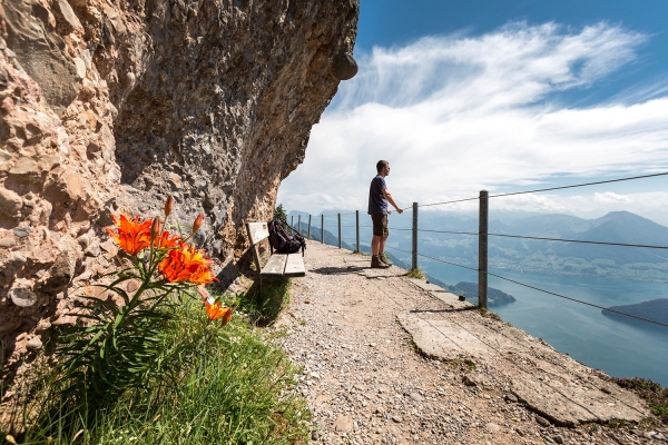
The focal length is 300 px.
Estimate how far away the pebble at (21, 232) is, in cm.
138.2
